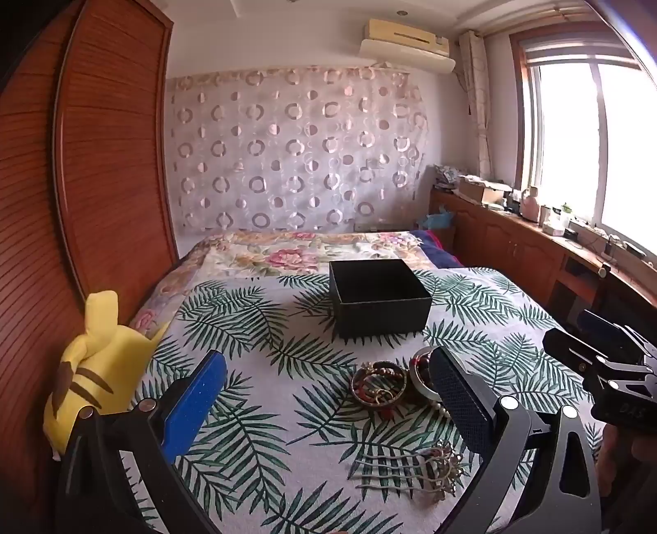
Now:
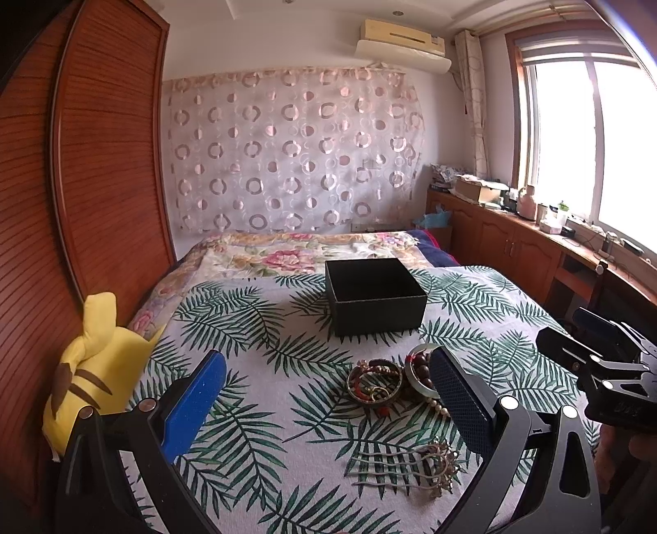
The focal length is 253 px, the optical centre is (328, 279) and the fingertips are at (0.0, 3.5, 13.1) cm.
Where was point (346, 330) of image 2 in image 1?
[350, 331]
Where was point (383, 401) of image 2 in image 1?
[387, 404]
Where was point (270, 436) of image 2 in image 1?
[274, 438]
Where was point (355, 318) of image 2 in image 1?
[359, 320]
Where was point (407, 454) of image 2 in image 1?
[411, 457]
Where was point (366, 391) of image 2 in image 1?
[371, 394]
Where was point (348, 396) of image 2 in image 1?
[352, 398]
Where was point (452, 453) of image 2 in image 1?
[456, 456]
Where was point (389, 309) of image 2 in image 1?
[393, 311]
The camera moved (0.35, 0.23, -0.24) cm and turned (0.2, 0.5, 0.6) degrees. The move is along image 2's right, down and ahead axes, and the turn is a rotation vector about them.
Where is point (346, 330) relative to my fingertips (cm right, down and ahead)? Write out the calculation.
Match in image 1: (350, 331)
Lens distortion: small
Without the rotation = (350, 331) rotated by (-0.2, -0.5, -0.6) degrees = (348, 332)
Shift in x = 348 − 346 = 2 px, too small to triangulate
Depth by eye ≈ 32.8 cm
Right of the camera = (x − centre x) × depth / focal length = (346 − 328) × 32.8 / 253 = 2.3 cm
Down from the camera = (y − centre y) × depth / focal length = (330 − 279) × 32.8 / 253 = 6.6 cm
Offset = (right, down, depth) − fingertips = (2.3, 6.6, 32.8) − (0.0, 3.5, 13.1) = (2.3, 3.1, 19.7) cm
Would closing now pinch that exact spot? no
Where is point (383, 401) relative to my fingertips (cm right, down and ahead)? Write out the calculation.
Match in image 1: (387, 404)
Lens distortion: too large to triangulate
Depth by eye ≈ 22.9 cm
Right of the camera ≈ 5.6 cm
Down from the camera ≈ 12.2 cm
Offset = (right, down, depth) − fingertips = (5.6, 12.2, 22.9) − (0.0, 3.5, 13.1) = (5.6, 8.7, 9.8) cm
Would closing now pinch that exact spot? no
